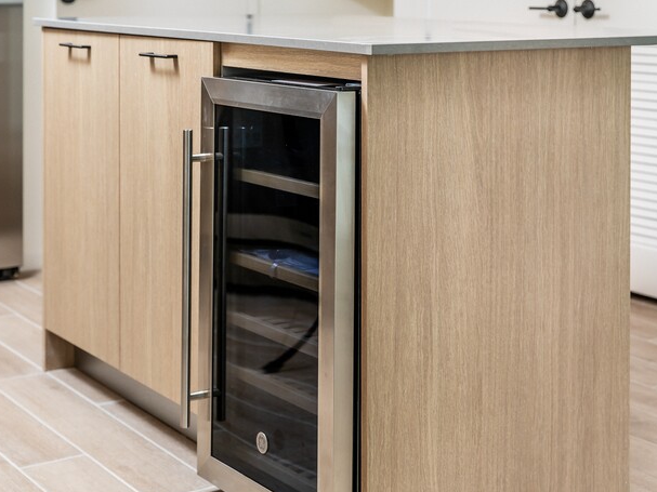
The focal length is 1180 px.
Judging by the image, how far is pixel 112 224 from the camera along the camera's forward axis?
2.79m

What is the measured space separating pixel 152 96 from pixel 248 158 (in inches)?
18.6

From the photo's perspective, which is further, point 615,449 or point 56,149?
point 56,149

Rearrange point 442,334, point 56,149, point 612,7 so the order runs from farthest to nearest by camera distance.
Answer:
point 612,7
point 56,149
point 442,334

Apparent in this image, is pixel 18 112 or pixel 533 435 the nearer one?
pixel 533 435

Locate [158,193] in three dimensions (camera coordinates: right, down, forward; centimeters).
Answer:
(-37, -12, 258)

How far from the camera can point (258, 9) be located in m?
5.10

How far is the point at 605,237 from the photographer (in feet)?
7.25

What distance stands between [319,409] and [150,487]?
23.2 inches

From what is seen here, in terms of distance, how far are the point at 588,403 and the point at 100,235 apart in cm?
125

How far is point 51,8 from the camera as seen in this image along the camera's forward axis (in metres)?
4.40

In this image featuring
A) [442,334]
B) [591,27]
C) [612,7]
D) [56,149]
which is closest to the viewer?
[442,334]

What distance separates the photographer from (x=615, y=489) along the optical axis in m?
2.33

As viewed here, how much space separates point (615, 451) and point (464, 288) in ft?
1.74

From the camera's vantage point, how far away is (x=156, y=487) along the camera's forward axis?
242 centimetres

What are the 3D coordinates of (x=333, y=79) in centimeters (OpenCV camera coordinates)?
(1, -29, 203)

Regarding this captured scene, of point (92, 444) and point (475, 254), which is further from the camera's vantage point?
point (92, 444)

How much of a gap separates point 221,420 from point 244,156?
535 mm

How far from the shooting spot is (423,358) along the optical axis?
2.02 metres

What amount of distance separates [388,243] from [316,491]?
46 cm

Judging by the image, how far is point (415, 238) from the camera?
1983mm

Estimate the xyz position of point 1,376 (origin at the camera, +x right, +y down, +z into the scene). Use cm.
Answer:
(-88, 35, 317)

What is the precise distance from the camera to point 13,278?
436cm
